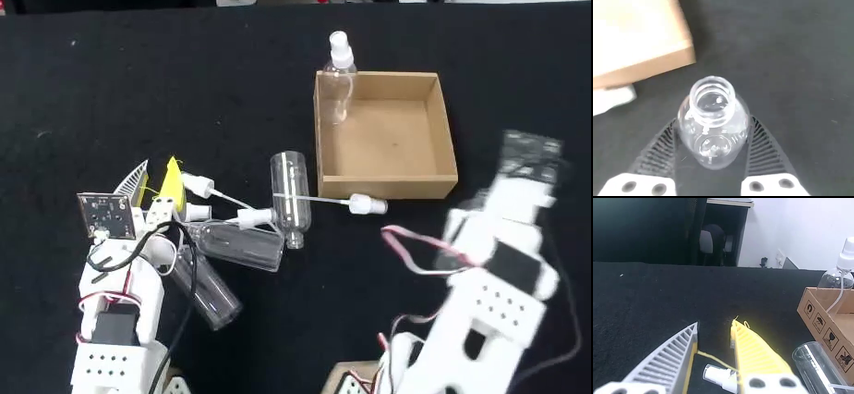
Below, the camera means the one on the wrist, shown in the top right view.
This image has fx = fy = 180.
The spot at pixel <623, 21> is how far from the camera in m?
0.200
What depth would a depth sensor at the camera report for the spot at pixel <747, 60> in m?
0.218
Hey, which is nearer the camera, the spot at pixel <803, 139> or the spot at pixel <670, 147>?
spot at pixel <670, 147>
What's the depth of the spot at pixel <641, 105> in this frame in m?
0.205
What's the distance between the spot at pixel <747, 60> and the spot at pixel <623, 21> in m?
0.143
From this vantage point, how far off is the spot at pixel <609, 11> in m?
0.202
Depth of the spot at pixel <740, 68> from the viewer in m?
0.217
